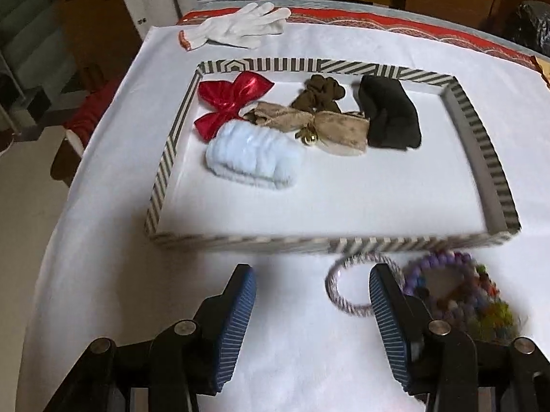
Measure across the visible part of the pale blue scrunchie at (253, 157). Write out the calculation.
True size: about 8.4 cm
Edge pixels: (210, 141), (299, 169)
Size in pixels = sqrt((299 - 210)^2 + (169 - 141)^2) = 93 px
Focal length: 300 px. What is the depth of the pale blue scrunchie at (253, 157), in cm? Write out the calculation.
Distance from the camera = focal length * true size / size in pixels = 300 * 8.4 / 93 = 27.1 cm
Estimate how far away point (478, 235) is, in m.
0.225
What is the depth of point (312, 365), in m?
0.199
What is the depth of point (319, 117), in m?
0.290
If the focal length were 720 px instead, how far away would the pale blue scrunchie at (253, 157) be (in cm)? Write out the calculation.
Distance from the camera = focal length * true size / size in pixels = 720 * 8.4 / 93 = 65.0 cm
